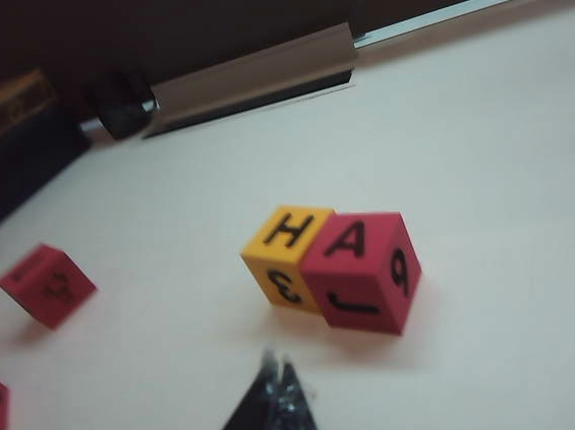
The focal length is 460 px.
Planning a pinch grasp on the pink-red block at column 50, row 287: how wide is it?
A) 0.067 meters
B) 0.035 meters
A)
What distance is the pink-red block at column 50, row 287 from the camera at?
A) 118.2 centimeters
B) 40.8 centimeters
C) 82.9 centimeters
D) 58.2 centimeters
B)
